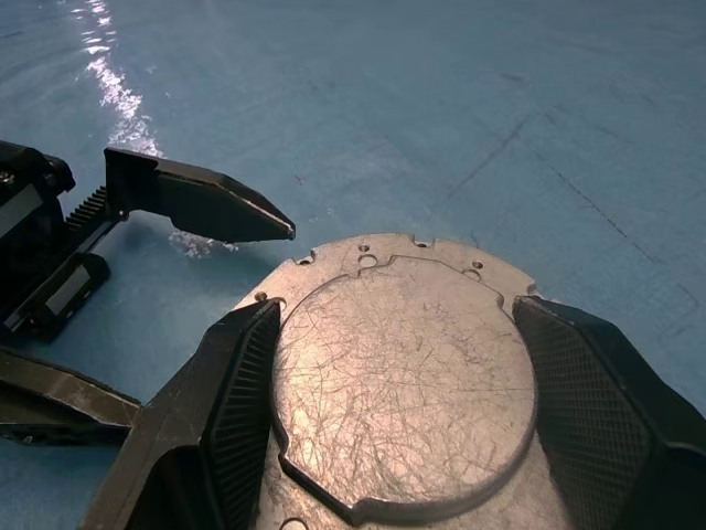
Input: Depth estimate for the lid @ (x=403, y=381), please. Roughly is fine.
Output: 9 cm.
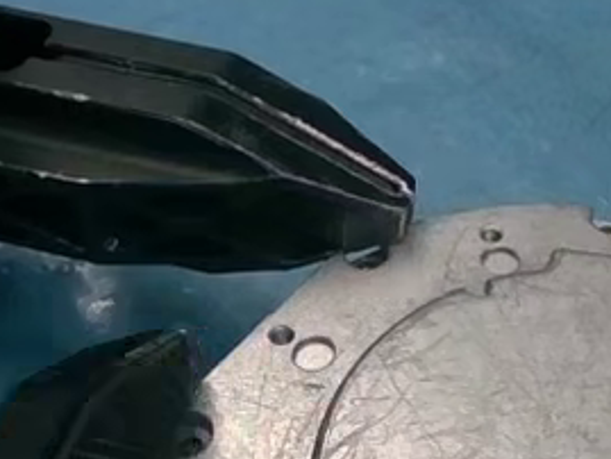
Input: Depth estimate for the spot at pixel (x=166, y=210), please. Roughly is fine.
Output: 12 cm.
